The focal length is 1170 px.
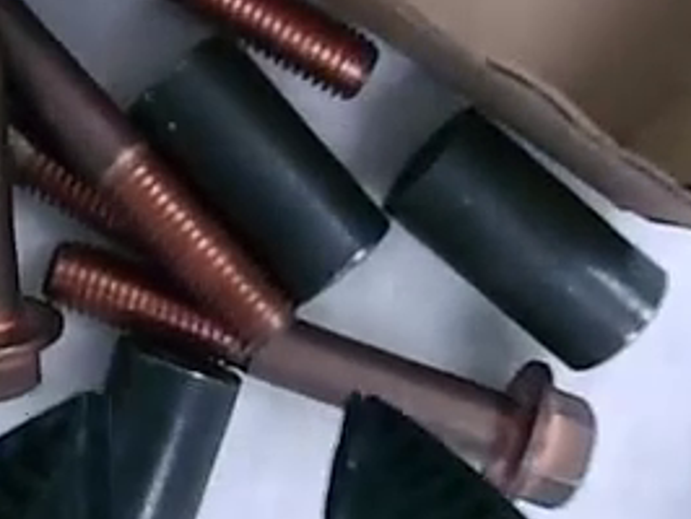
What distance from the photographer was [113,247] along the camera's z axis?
16.0 cm

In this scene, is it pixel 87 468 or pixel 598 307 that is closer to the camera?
pixel 87 468

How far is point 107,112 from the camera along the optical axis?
148 millimetres

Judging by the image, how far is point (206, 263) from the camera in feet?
0.488

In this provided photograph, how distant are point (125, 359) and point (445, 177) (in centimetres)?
4.8

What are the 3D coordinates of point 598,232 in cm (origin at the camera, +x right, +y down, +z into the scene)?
(3.2, -0.3, 15.5)

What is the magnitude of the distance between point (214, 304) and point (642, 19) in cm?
7.0

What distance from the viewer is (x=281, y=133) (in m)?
0.148

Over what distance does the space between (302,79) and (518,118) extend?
32 millimetres

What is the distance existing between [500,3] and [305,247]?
45mm

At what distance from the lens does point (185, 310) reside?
155mm

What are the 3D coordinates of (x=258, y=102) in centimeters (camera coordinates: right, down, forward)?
(-1.1, -2.0, 14.8)

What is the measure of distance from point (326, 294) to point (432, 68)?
3.5 cm

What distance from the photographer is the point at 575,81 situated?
0.541 ft

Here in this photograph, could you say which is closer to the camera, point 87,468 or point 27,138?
point 87,468

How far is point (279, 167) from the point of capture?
0.148 m

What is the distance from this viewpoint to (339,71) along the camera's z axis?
155 millimetres

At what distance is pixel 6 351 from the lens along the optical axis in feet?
0.479

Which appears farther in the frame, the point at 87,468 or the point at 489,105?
the point at 489,105

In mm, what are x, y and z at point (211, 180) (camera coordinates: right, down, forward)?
(-17, -10, 149)

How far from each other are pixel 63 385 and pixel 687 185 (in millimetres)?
86
